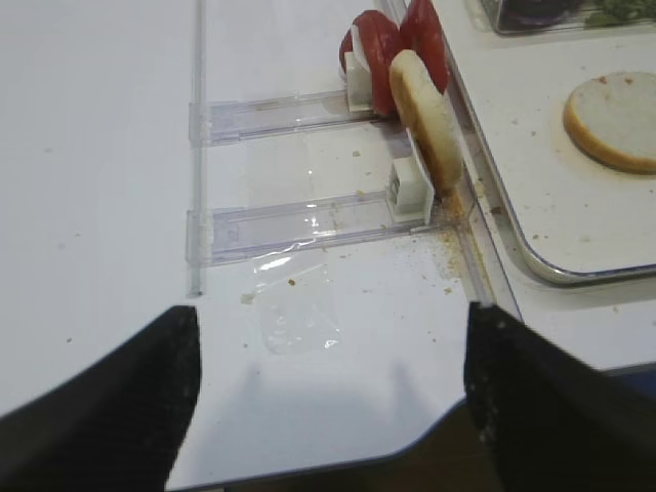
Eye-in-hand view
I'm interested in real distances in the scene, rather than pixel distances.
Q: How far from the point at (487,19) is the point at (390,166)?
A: It's about 0.182 m.
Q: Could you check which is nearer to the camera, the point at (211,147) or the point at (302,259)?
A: Should be the point at (302,259).
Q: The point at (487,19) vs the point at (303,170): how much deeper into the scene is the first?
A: Looks like 0.067 m.
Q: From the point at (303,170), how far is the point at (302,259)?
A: Around 0.073 m, point to point.
